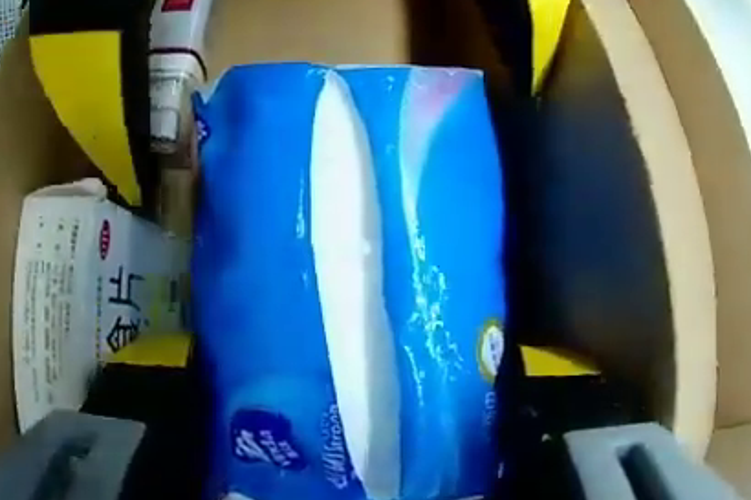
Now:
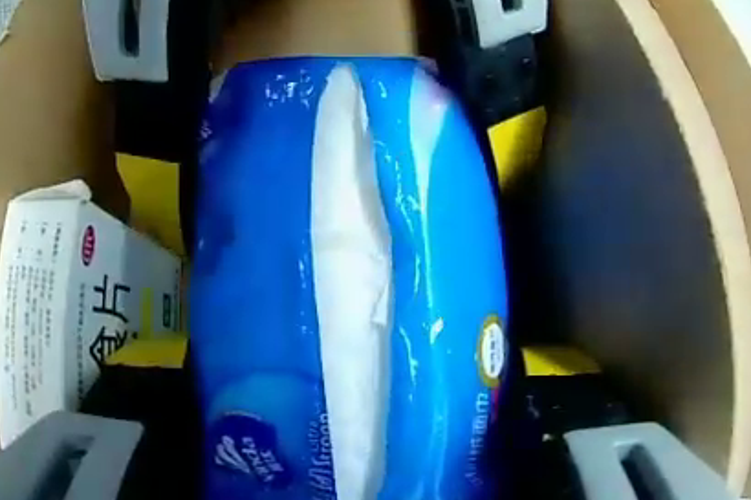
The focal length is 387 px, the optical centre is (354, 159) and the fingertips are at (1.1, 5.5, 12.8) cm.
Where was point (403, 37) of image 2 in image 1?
[396, 39]
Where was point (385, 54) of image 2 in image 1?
[379, 63]
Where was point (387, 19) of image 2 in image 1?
[382, 21]
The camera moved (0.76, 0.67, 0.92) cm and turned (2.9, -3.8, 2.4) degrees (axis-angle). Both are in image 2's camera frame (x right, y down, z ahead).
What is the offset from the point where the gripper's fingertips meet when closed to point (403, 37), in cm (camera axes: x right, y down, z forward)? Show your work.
In image 1: (396, 39)
Lens distortion: small
Without the rotation = (396, 39) rotated by (-2.9, 3.8, -2.4) degrees = (417, 57)
Disparity in y = 57 - 37 = 20 px
Pixels from centre = 57 - 159 = -102 px
Depth = (focal length · move down - pixels from centre · move ahead) / disparity = (387 · 0.67 - (-102) · 0.92) / 20 = (259.29 - (-93.84)) / 20 = 353.13 / 20 = 17.7 cm
Right of the camera ≈ 2.4 cm
Down from the camera ≈ -5.8 cm
From the fingertips = (right, down, depth) - fingertips = (2.4, -5.8, 17.7) - (1.1, 5.5, 12.8) = (1.3, -11.3, 4.9) cm
Would the fingertips close on that exact spot? no
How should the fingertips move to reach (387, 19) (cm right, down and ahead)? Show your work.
In image 1: (382, 21)
Lens distortion: small
Without the rotation = (382, 21) rotated by (-2.9, 3.8, -2.4) degrees = (402, 40)
Disparity in y = 40 - 19 = 21 px
Pixels from centre = 40 - 159 = -119 px
Depth = (focal length · move down - pixels from centre · move ahead) / disparity = (387 · 0.67 - (-119) · 0.92) / 21 = (259.29 - (-109.48)) / 21 = 368.77 / 21 = 17.6 cm
Right of the camera ≈ 1.6 cm
Down from the camera ≈ -6.7 cm
From the fingertips = (right, down, depth) - fingertips = (1.6, -6.7, 17.6) - (1.1, 5.5, 12.8) = (0.5, -12.2, 4.8) cm
Would the fingertips close on that exact spot? no
